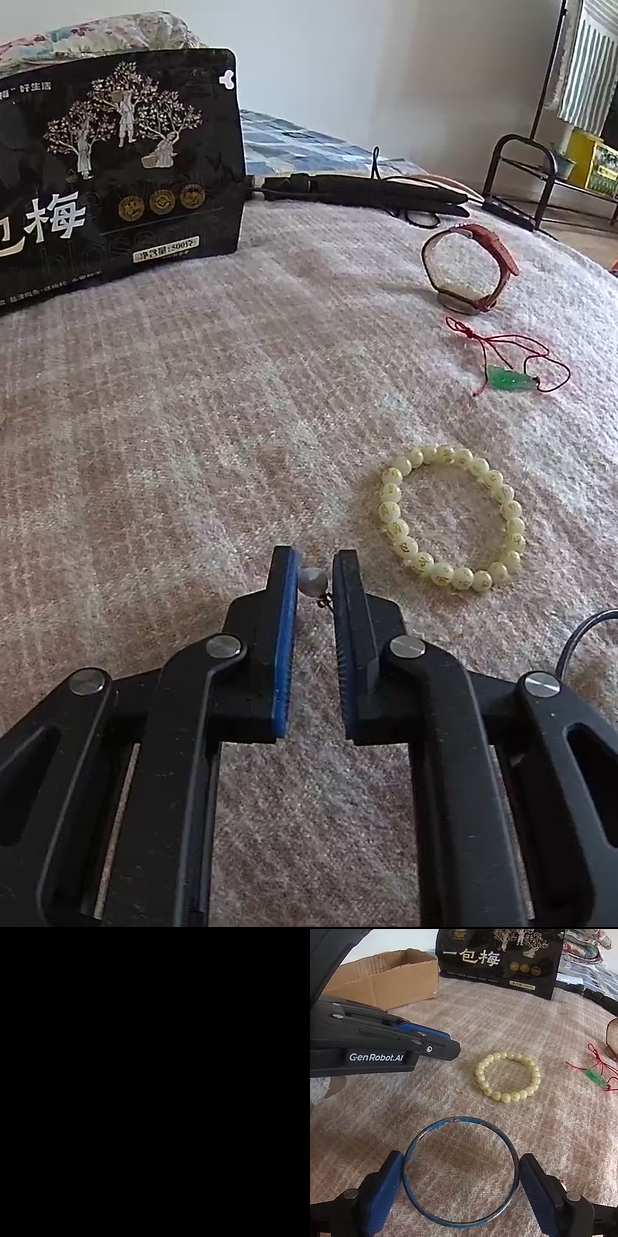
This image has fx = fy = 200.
A straight line from the open cardboard box near [392, 983] to the black snack bag near [501, 953] would be 0.206 m long.
The scene depth at the black snack bag near [501, 953] is 0.314 m.
Measured from the camera, the point at [377, 980] is 0.227 m away.
Relative to the camera, the point at [531, 1111] sits at a depth of 0.155 m.
Depth-wise, the point at [517, 940] exceeds the open cardboard box near [392, 983] by 0.045 m.
The Euclidean distance from the point at [472, 1030] to the point at [569, 1182] measures 0.187 m.
Seen from the camera, the point at [472, 1030] lies at a depth of 0.234 m.
The segment joining the point at [464, 1199] and the point at [517, 940] has a length of 0.383 m.
